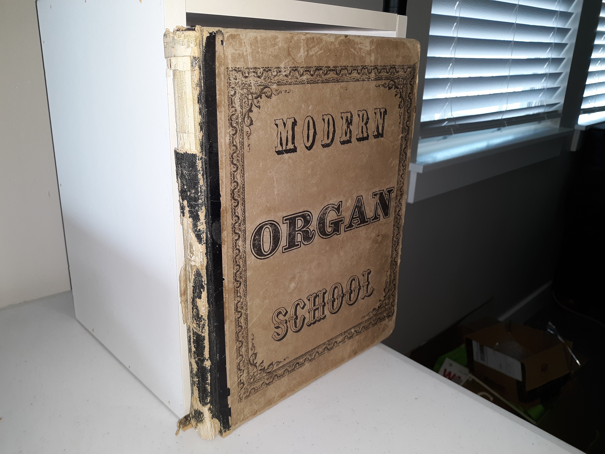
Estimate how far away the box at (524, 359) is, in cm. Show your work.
Opposite edges: (468, 364), (569, 364)
True size: about 28.9 cm
Apparent size = 569 - 468 = 101 px
Focal length: about 490 px
Depth = focal length * true size / apparent size = 490 * 28.9 / 101 = 140.2 cm
